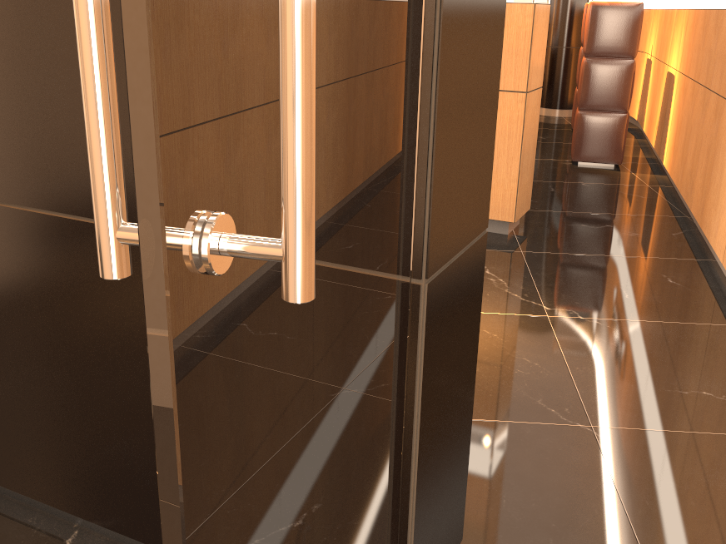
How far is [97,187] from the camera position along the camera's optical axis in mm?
543

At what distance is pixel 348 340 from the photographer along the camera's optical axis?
0.97 m

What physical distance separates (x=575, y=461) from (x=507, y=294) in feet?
4.87

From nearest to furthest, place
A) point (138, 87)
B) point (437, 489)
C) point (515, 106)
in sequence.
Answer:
1. point (138, 87)
2. point (437, 489)
3. point (515, 106)

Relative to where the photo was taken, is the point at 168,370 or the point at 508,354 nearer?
the point at 168,370

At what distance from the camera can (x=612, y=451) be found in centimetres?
252

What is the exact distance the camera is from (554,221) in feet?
17.0

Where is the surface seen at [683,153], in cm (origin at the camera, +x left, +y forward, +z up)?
(-249, 567, 92)

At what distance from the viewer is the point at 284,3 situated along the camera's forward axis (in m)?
0.46

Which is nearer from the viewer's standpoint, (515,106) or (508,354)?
(508,354)

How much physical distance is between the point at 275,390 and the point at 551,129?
8.97 m

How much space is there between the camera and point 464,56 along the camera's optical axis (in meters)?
1.35

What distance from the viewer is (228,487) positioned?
63 cm

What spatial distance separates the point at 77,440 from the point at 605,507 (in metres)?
1.53

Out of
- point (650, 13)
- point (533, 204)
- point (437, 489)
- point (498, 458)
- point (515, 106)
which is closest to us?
point (437, 489)

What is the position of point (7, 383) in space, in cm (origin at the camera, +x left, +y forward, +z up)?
(96, 202, -30)

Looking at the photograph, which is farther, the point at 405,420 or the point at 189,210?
the point at 405,420

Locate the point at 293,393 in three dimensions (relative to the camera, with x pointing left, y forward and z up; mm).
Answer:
(72, 768, -126)

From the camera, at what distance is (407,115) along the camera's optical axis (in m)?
1.18

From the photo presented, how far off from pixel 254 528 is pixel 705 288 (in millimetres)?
3861

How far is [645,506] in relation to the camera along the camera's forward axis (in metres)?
2.24

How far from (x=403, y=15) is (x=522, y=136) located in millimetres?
3661

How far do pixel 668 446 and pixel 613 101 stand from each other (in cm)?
492
